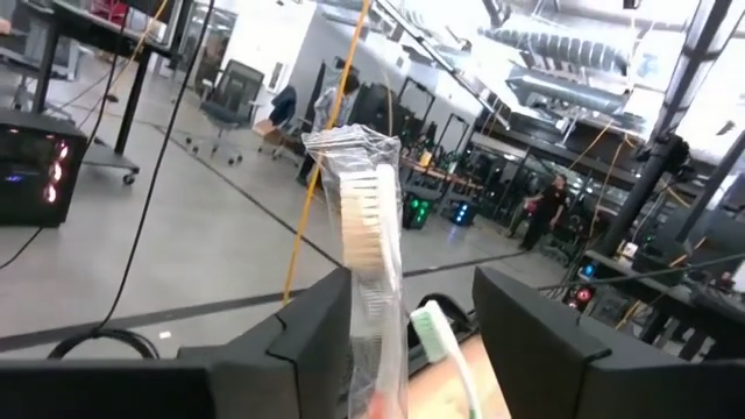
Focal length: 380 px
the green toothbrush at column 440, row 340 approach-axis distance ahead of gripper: 5.6 centimeters
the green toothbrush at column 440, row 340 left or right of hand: right
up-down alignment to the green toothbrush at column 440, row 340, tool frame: down 6.6 centimeters
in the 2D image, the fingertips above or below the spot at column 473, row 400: above
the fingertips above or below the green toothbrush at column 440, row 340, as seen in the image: above
